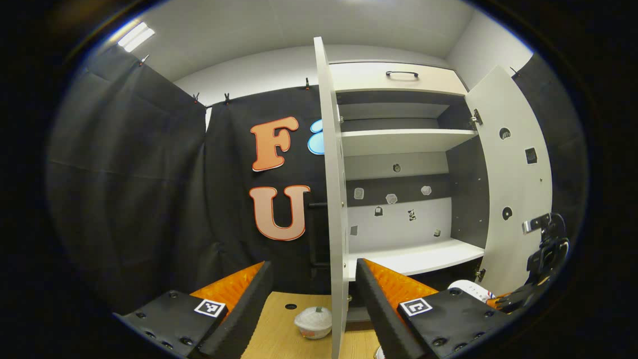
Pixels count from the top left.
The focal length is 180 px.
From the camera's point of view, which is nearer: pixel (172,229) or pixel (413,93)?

Pixel (413,93).

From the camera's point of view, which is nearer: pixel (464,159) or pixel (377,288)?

Pixel (377,288).

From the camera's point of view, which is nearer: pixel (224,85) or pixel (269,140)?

Pixel (269,140).

